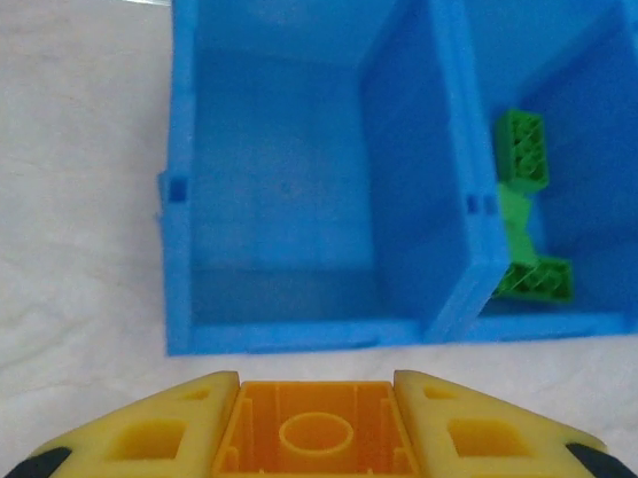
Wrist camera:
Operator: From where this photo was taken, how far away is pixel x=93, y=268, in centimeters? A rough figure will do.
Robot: 27 centimeters
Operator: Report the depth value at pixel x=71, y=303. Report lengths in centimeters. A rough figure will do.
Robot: 26 centimeters
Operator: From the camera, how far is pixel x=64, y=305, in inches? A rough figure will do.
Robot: 10 inches
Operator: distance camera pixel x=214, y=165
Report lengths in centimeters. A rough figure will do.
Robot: 31 centimeters
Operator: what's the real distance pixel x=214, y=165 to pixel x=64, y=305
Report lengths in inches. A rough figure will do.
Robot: 5 inches
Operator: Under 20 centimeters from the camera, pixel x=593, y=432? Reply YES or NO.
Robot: NO
